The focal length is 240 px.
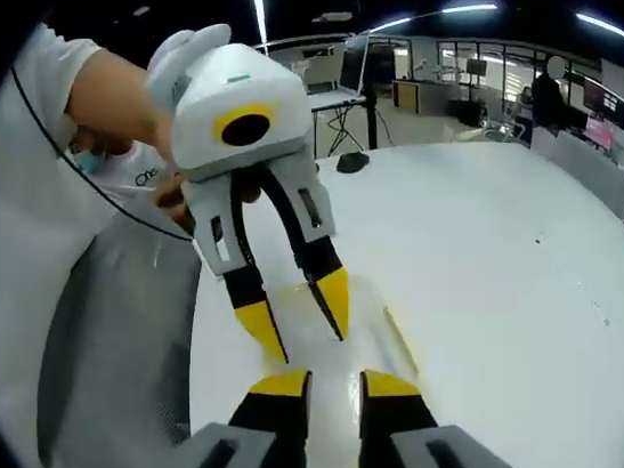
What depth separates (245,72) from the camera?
0.088 m

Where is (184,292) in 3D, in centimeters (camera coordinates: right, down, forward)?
(-21.4, 9.3, 35.1)

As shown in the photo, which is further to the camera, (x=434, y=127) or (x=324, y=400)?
(x=434, y=127)

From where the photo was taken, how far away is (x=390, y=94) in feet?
15.183

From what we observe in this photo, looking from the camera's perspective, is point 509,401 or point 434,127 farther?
point 434,127

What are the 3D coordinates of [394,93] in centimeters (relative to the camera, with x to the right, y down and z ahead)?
(166.0, -304.0, 426.9)

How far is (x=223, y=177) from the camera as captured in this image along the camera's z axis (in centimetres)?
14.0

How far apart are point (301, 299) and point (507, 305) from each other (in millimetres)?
278

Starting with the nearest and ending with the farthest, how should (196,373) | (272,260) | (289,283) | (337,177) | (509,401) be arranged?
1. (509,401)
2. (196,373)
3. (289,283)
4. (272,260)
5. (337,177)

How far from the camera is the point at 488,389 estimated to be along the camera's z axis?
0.159 meters

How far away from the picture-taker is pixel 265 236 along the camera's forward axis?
42.3 cm

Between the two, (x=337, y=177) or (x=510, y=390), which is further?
(x=337, y=177)

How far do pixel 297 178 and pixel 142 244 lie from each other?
31.9cm

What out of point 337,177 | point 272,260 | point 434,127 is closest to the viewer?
point 272,260

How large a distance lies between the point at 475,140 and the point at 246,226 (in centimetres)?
374.6

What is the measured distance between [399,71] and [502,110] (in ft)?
10.944

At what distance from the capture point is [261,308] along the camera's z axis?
13.8 cm

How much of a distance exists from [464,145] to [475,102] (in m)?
4.503

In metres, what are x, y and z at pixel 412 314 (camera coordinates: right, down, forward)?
(0.119, 0.095, 0.256)

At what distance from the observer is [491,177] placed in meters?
0.483

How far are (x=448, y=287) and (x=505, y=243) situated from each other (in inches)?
6.32

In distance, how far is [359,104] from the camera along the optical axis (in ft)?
2.275

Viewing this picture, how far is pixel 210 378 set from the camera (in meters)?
0.230
